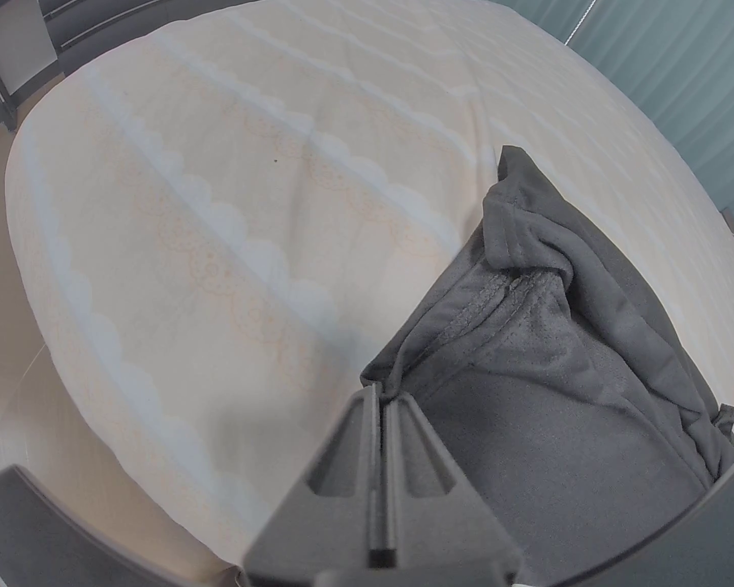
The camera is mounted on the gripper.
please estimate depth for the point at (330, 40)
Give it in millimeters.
192 mm.

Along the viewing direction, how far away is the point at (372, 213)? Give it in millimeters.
130 mm.

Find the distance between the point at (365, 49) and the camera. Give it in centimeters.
19.6 cm.

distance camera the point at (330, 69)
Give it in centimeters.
17.1 cm.

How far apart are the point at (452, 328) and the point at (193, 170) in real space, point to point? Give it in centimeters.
15.4 cm.

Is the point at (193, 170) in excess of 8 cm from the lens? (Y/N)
Y.

